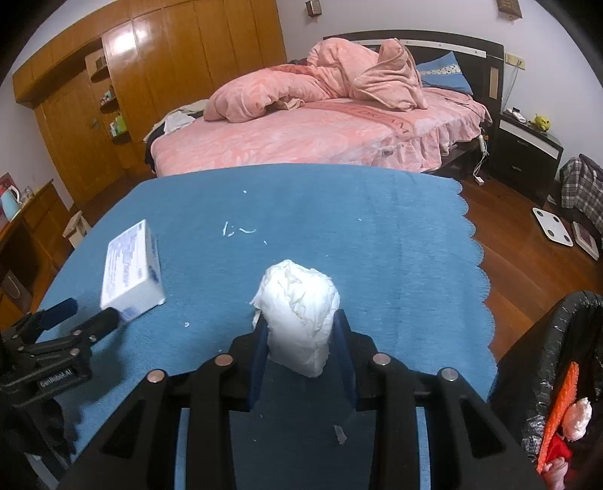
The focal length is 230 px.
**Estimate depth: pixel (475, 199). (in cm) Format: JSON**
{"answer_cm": 99.1}

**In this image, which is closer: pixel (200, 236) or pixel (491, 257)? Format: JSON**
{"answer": "pixel (200, 236)"}

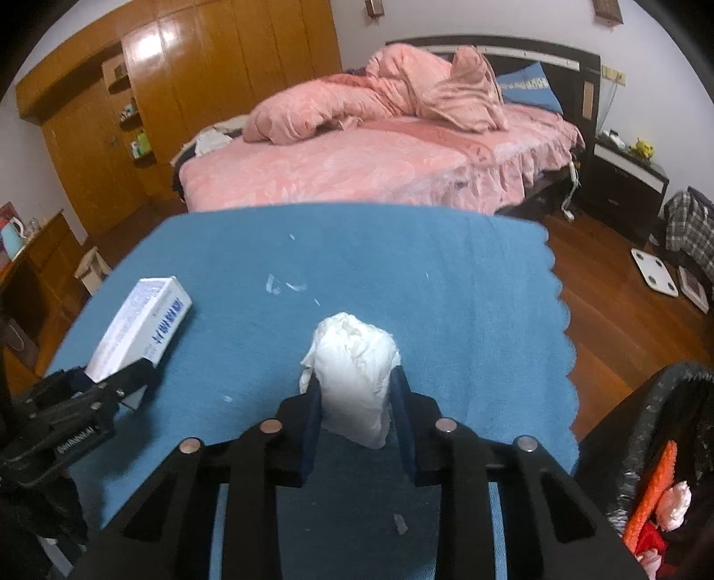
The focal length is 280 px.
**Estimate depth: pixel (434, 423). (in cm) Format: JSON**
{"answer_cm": 7.7}

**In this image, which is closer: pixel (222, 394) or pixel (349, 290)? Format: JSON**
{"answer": "pixel (222, 394)"}

